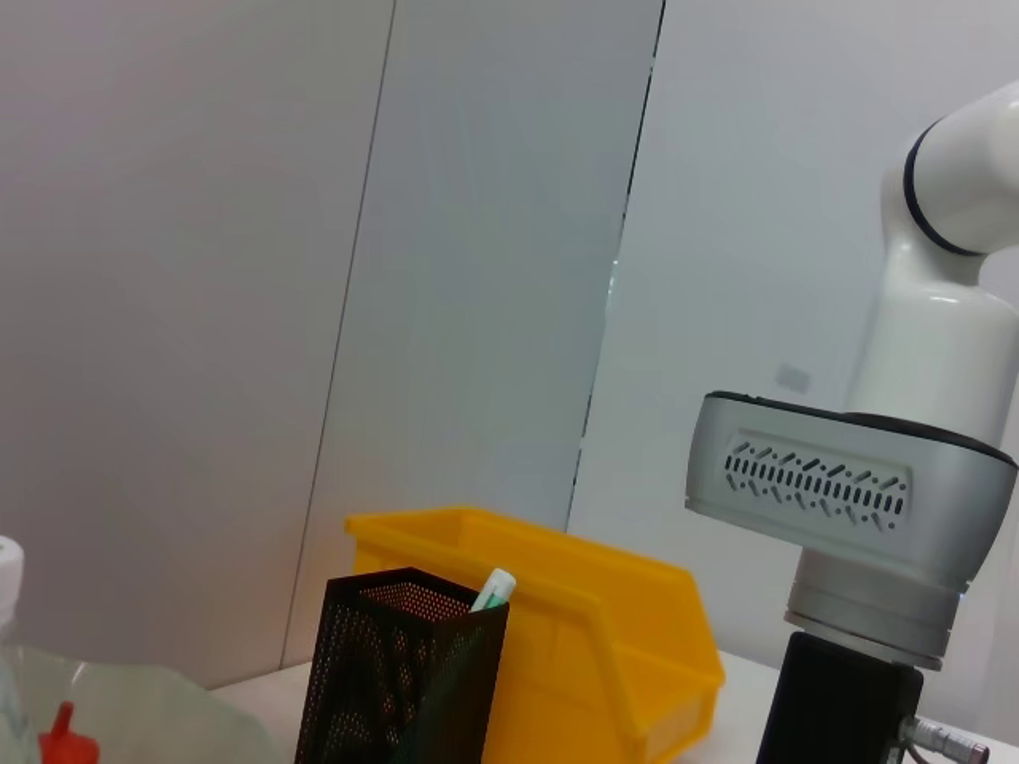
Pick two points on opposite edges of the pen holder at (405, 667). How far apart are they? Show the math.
True size: about 9.5 cm
Edge pixels: (315, 658), (492, 691)
Apparent size = sqrt((492 - 315)^2 + (691 - 658)^2) = 180 px
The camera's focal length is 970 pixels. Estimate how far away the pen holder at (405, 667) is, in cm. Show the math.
Depth = focal length * true size / apparent size = 970 * 9.5 / 180 = 51.2 cm
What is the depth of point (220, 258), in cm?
56.1
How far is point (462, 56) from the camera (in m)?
0.728
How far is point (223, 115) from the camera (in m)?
0.546
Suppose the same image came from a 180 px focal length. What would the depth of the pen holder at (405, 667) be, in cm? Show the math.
Depth = focal length * true size / apparent size = 180 * 9.5 / 180 = 9.5 cm
